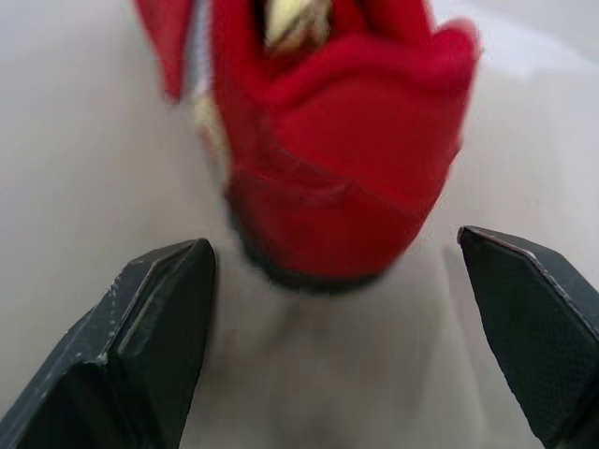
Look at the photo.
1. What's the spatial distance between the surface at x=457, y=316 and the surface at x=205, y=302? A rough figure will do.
Roughly 68 millimetres
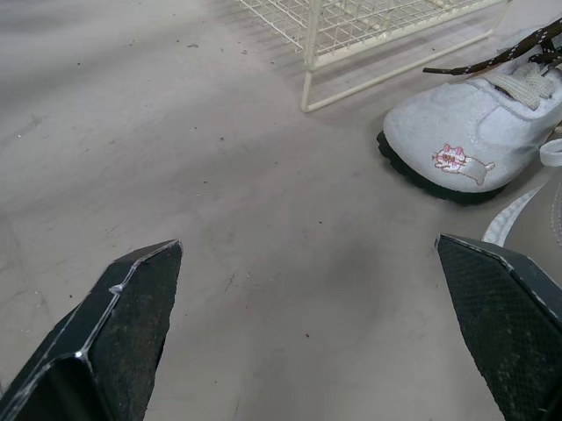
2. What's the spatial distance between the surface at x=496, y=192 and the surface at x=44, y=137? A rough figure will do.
Roughly 279 millimetres
